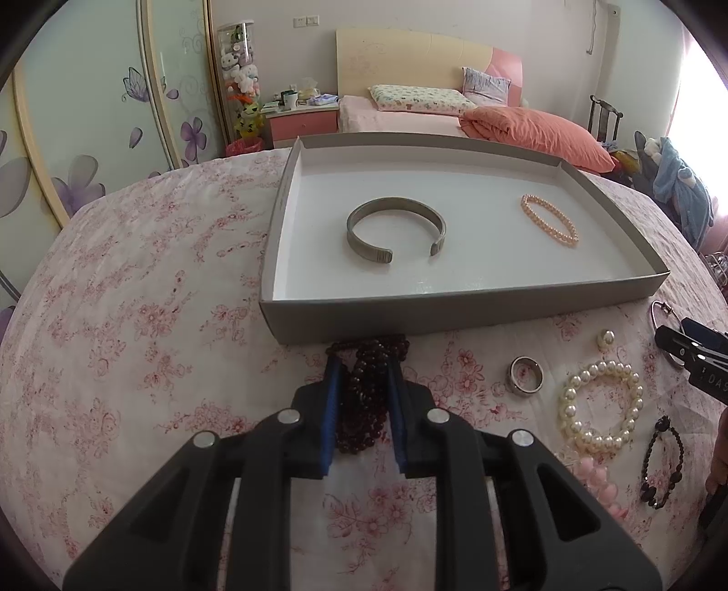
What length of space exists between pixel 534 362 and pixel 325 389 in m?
0.110

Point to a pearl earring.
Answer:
(605,339)

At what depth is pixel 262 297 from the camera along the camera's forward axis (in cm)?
11.2

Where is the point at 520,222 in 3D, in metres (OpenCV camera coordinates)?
(0.135, -0.063, 0.207)

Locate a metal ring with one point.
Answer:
[526, 378]

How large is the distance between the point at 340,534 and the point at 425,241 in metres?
0.177

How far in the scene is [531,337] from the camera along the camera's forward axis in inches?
5.49

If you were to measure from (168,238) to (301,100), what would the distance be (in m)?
1.853

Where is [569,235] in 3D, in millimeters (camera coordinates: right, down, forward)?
(191, -56, 202)

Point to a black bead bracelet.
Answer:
(655, 491)

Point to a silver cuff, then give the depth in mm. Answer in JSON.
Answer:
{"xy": [396, 202], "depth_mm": 204}

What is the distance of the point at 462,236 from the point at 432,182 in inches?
3.15

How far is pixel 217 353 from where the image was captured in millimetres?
132

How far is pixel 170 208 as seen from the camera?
22.6cm

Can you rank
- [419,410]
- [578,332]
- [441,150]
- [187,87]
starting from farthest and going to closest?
[187,87], [441,150], [578,332], [419,410]

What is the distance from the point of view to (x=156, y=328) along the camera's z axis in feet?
0.456

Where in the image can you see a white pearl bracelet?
(569, 409)

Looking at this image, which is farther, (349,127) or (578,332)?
(349,127)

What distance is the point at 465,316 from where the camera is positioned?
0.433 feet

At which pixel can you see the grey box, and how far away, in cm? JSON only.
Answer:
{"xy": [455, 314], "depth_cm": 12.9}

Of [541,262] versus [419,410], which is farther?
[541,262]

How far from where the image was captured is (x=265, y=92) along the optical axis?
1533mm

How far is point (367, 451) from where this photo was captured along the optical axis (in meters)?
0.105
